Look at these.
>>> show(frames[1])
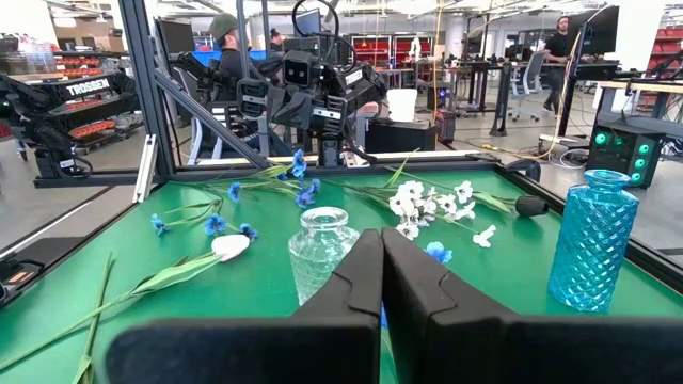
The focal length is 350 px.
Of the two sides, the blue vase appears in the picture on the right.
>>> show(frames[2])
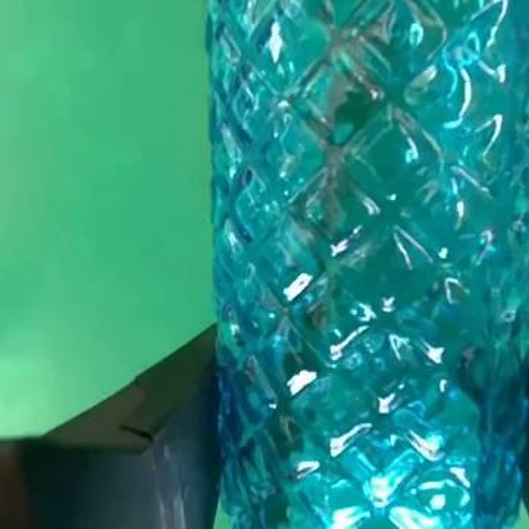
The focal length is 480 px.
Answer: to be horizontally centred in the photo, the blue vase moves left.
